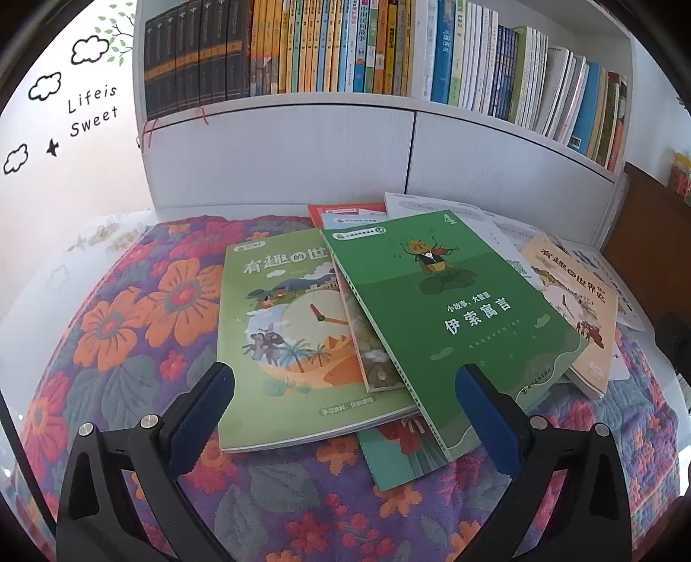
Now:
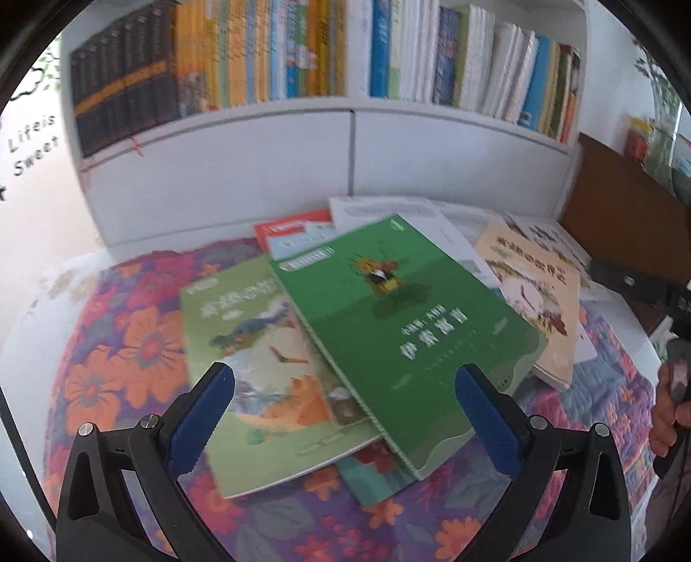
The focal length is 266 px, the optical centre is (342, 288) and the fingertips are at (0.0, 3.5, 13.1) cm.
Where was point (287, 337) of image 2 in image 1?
[329, 299]
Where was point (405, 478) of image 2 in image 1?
[430, 463]
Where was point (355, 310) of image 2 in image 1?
[402, 282]
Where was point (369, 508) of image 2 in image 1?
[384, 492]
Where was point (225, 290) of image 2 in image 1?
[272, 252]
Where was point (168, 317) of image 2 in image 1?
[208, 270]
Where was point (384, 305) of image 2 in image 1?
[431, 283]
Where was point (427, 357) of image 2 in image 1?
[470, 335]
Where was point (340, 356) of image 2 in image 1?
[383, 320]
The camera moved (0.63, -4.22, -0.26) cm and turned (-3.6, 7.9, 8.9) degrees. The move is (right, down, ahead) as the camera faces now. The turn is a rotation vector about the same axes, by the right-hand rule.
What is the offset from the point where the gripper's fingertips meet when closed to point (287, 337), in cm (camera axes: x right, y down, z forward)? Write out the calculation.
In image 1: (329, 299)
Lens distortion: small
With the camera's turn undone = (329, 299) rotated by (3.6, -7.9, -8.9) degrees = (293, 287)
Disparity in y = 287 − 337 = -50 px
Pixels from centre = 287 − 288 = -1 px
Depth = (focal length × move down − pixels from centre × move ahead) ÷ disparity = (266 × (-4.22) − (-1) × (-0.26)) ÷ (-50) = (-1122.52 − 0.26) ÷ (-50) = -1122.78 ÷ (-50) = 22.5 cm
Right of the camera ≈ -4.8 cm
Down from the camera ≈ 4.3 cm
From the fingertips = (right, down, depth) − fingertips = (-4.8, 4.3, 22.5) − (0.0, 3.5, 13.1) = (-4.8, 0.8, 9.4) cm
Between the fingers? no
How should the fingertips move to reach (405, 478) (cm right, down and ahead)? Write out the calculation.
In image 1: (430, 463)
Lens distortion: too large to triangulate
Depth ≈ 14.8 cm
Right of the camera ≈ 4.4 cm
Down from the camera ≈ 13.4 cm
From the fingertips = (right, down, depth) − fingertips = (4.4, 13.4, 14.8) − (0.0, 3.5, 13.1) = (4.4, 9.9, 1.7) cm
Between the fingers? no
